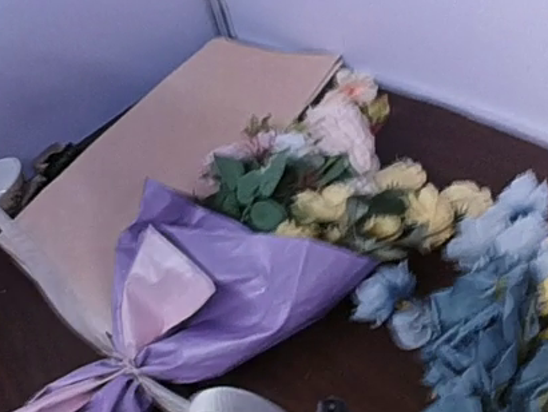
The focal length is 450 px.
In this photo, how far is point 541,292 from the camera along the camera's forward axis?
28.3 centimetres

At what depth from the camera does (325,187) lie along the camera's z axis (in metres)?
0.437

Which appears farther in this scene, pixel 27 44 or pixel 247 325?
pixel 27 44

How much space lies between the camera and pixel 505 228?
1.265 feet

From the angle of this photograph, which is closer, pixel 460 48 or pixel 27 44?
pixel 460 48

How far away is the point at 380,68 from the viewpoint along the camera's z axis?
27.41 inches

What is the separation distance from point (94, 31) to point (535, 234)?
2.454ft

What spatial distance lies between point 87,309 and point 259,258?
22.7 centimetres

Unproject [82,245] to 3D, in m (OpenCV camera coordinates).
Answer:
(-0.239, 0.051, 0.532)

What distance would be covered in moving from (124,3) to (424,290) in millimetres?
697

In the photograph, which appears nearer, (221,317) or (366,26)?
(221,317)

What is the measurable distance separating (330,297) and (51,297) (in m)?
0.330

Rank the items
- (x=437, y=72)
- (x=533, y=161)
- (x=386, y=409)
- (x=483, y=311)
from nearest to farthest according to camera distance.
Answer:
(x=483, y=311)
(x=386, y=409)
(x=533, y=161)
(x=437, y=72)

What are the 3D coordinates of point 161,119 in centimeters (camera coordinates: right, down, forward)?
(-17.3, -13.1, 67.3)

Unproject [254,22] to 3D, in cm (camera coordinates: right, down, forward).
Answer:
(-3.8, -36.0, 84.1)

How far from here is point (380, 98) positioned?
51.0 centimetres

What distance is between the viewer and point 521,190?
39.5 centimetres

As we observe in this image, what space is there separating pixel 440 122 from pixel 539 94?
0.143 metres

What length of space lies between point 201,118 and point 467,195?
0.412 metres

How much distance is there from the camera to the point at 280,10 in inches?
30.34

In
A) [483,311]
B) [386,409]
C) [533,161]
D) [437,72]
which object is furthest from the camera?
[437,72]

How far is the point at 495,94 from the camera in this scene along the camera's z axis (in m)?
0.565

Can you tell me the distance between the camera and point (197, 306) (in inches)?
13.86
